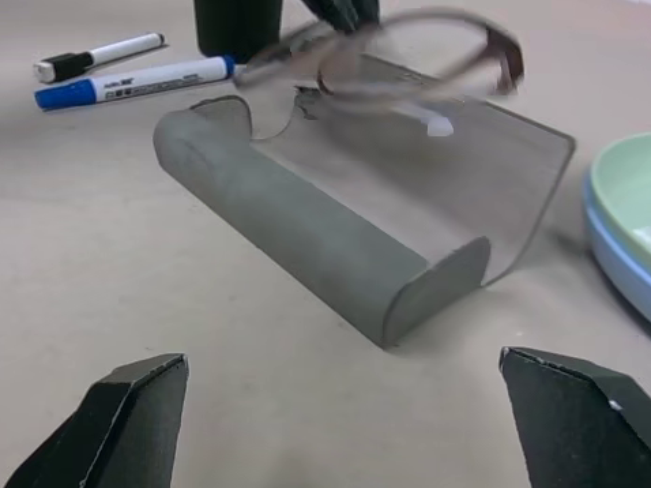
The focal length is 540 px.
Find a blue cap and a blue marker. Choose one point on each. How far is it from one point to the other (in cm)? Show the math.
Blue cap: pixel (76, 94), depth ≈ 29.8 cm
Blue marker: pixel (176, 75), depth ≈ 33.3 cm
Gap across the image ≈ 5.5 cm
Depth gap = 33.3 - 29.8 = 3.5 cm
Distance = sqrt(gap across the image^2 + depth gap^2) = sqrt(5.5^2 + 3.5^2) = 6.5 cm
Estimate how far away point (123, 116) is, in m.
0.309
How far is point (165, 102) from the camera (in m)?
0.326
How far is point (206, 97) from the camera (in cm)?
33.9
